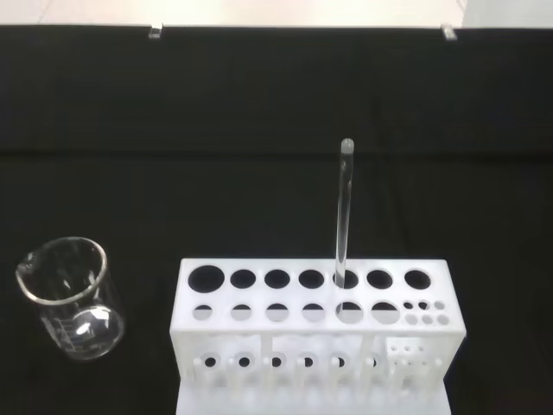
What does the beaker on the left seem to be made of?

Clear glass

Which object lies further away from the lens, the rod located at (344, 213) or the surface at (336, 360)? Answer in a sentence.

In this photo, of the rod located at (344, 213) and the surface at (336, 360), the more distant one is the surface at (336, 360).

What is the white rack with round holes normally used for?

It is normally used to hold test tubes upright.

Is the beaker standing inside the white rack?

No, the beaker is off to the left of the rack.

